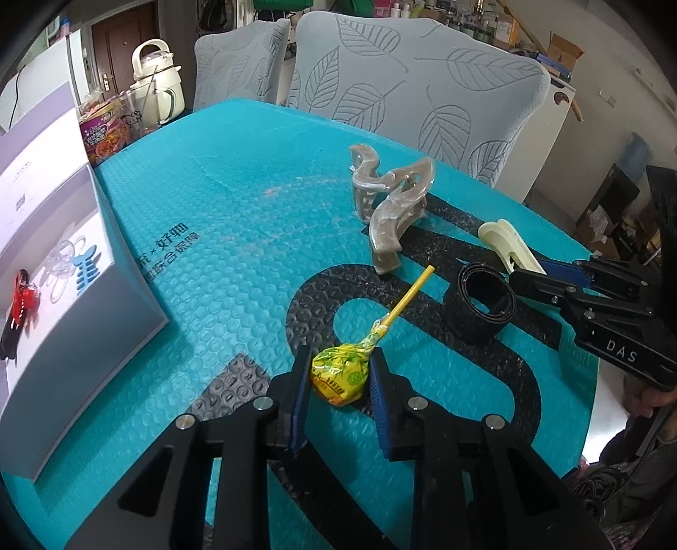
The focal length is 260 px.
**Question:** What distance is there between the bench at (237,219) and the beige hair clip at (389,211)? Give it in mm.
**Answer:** 112mm or so.

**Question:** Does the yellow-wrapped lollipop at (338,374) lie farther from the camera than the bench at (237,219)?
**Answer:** no

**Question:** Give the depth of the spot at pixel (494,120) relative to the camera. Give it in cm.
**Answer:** Around 26.5cm.

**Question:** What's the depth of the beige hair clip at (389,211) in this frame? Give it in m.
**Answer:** Approximately 0.150m.

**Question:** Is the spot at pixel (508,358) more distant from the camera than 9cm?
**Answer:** yes

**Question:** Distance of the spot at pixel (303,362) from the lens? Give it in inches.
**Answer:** 4.0in or so.

